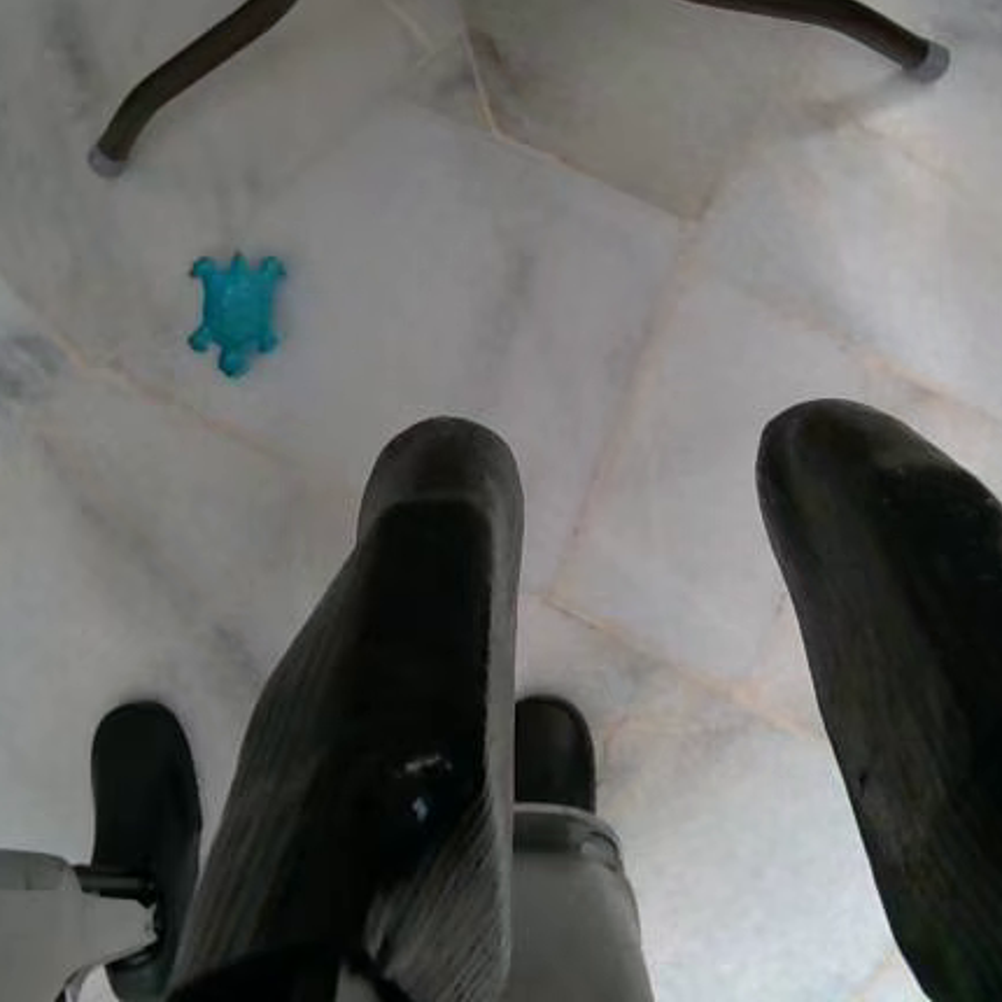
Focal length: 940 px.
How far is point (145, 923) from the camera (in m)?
0.559
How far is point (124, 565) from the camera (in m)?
0.653
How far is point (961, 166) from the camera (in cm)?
65.9
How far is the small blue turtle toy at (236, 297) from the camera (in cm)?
67.6
